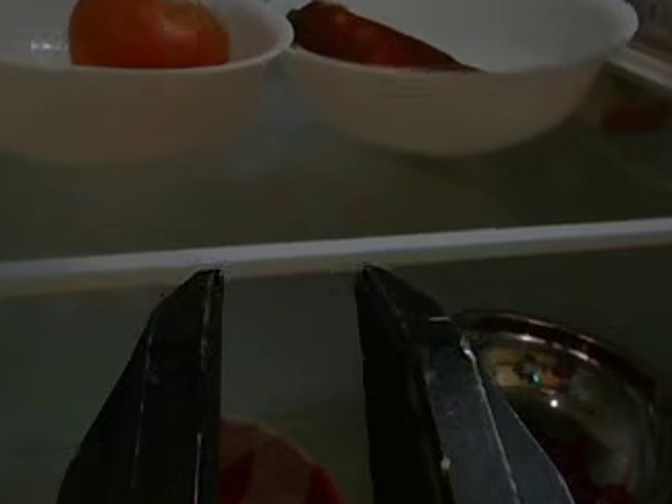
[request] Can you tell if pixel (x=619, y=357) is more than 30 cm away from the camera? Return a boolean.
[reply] True
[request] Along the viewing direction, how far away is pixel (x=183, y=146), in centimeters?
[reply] I'd say 31.0 cm.
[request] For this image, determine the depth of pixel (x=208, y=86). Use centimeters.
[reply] It's 28.7 cm away.
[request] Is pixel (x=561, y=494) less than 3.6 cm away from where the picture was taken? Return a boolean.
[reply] False
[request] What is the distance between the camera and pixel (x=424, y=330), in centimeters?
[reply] I'd say 8.8 cm.
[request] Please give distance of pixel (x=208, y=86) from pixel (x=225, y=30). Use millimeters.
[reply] ~51 mm
